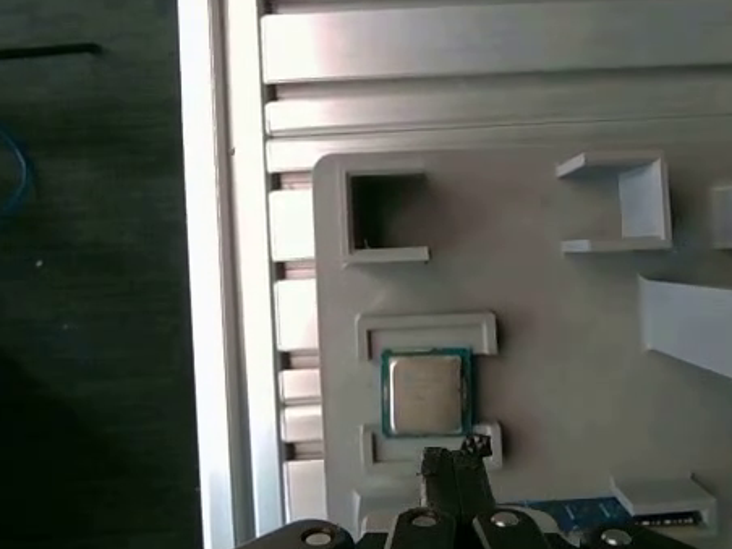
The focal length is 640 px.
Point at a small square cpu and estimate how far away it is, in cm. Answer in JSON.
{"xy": [426, 383], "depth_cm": 26.5}
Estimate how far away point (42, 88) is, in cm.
113.6
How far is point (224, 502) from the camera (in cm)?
28.3
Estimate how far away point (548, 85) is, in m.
0.293
